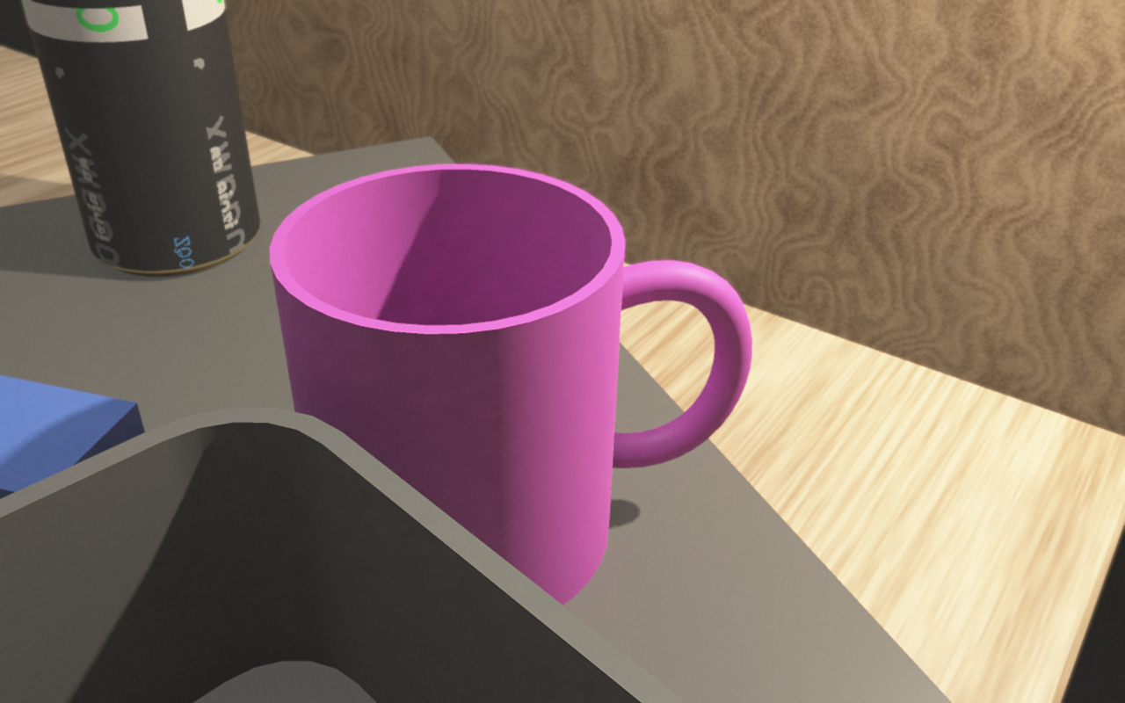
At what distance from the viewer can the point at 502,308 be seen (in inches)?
11.55

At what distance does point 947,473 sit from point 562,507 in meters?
0.13

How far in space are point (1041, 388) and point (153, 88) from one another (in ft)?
1.64

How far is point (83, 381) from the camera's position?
0.34 meters

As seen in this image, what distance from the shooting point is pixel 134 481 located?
201 mm

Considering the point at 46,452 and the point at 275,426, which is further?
the point at 46,452

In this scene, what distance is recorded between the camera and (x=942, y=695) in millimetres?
246

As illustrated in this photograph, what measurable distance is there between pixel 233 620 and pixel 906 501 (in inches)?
7.40

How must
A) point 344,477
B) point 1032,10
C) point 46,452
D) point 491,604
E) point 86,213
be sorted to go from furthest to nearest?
point 1032,10 > point 86,213 > point 46,452 > point 344,477 > point 491,604

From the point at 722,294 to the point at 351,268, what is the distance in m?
0.10

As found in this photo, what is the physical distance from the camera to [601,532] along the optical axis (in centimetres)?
27.2

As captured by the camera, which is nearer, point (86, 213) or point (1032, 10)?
point (86, 213)

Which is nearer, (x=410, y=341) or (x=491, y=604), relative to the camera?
(x=491, y=604)

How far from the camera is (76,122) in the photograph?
1.191 ft

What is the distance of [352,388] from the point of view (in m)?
0.22

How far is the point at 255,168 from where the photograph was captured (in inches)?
18.98

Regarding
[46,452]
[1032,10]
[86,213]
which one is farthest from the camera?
[1032,10]

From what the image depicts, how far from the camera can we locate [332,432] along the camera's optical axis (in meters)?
0.20

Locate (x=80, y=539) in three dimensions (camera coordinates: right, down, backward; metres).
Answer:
(-0.092, 0.036, -0.197)

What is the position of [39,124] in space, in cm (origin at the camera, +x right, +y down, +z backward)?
(-26.3, -11.4, -52.2)

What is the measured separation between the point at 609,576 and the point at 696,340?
0.12 m

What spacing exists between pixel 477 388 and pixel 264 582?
68 mm

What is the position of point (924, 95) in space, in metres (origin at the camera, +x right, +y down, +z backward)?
(0.197, -0.139, -0.565)
